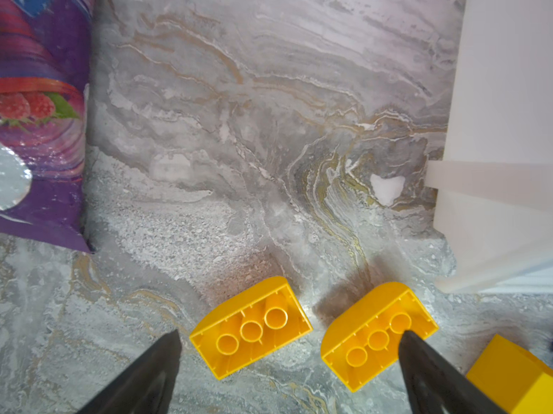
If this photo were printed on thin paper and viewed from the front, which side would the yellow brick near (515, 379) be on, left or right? right
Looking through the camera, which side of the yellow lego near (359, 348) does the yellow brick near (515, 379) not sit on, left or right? left
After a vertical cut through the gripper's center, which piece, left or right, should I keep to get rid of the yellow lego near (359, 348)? left
